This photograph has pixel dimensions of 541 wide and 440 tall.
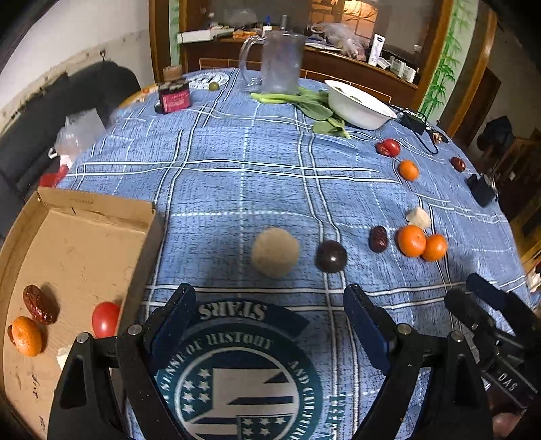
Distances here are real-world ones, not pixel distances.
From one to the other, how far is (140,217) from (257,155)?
0.503 feet

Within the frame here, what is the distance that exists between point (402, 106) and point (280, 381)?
3.504 feet

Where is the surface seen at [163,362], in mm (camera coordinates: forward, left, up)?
(63, 43, -54)

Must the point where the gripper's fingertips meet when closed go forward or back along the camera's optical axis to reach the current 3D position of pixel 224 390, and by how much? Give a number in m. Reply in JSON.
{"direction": "back", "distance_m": 0.026}

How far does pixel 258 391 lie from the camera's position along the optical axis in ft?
0.36

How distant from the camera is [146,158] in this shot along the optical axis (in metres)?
0.22

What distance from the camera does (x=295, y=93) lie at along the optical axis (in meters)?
0.35

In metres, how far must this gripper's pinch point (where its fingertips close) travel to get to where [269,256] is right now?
0.02

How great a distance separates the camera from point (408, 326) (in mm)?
66

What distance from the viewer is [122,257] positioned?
14.7cm

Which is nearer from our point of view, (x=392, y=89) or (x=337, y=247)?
(x=337, y=247)

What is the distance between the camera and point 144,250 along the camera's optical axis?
125 millimetres

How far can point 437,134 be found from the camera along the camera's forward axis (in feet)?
1.31

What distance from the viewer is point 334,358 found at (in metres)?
0.12

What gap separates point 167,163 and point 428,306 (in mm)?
327

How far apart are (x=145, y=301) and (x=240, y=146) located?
0.668 ft

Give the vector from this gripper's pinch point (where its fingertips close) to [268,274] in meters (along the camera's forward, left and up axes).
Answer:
(0.024, 0.000, 0.000)

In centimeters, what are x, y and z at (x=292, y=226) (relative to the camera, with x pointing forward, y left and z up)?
(18.1, -2.0, 0.1)

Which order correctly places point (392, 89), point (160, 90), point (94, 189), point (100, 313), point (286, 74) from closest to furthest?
point (100, 313) → point (94, 189) → point (160, 90) → point (286, 74) → point (392, 89)

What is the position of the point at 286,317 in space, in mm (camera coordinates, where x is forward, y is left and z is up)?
(142, -12, -66)

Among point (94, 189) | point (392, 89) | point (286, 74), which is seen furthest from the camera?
point (392, 89)

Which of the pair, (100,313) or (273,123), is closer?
(100,313)

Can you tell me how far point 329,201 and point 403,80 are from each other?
2.891 ft

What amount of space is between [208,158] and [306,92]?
0.900 ft

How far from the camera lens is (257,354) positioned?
0.12 meters

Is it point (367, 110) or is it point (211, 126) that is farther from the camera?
point (367, 110)

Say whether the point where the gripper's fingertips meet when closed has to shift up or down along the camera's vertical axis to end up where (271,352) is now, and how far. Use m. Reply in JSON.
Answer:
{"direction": "down", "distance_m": 0.052}
